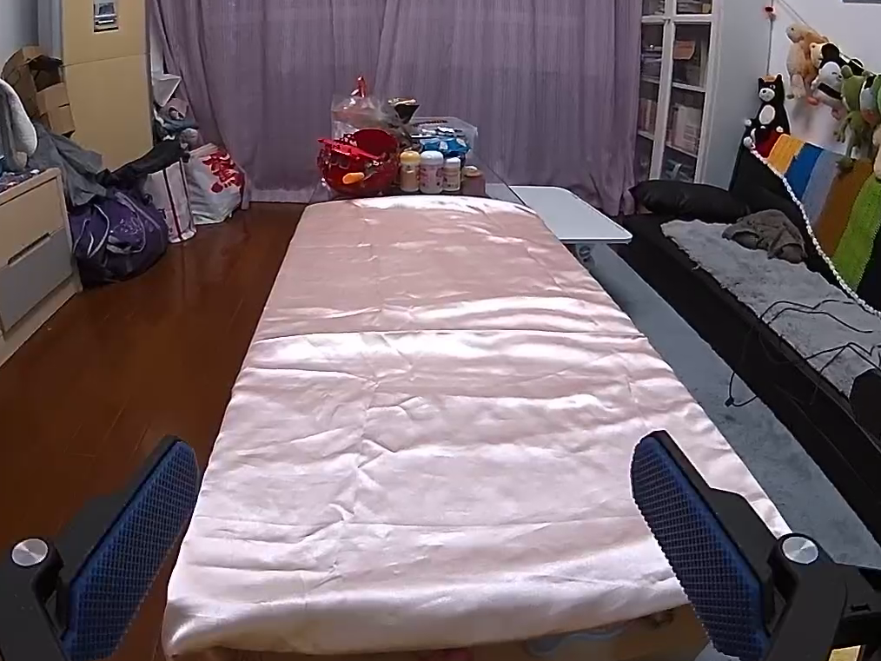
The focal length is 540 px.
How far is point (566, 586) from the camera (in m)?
0.35
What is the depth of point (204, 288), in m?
1.78
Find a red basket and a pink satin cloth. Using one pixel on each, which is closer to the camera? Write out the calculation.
Red basket: at (371, 150), depth ≈ 141.6 cm
Pink satin cloth: at (443, 401), depth ≈ 57.1 cm
Compare the depths: 57.1 < 141.6
Closer: pink satin cloth
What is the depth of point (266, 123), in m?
2.53
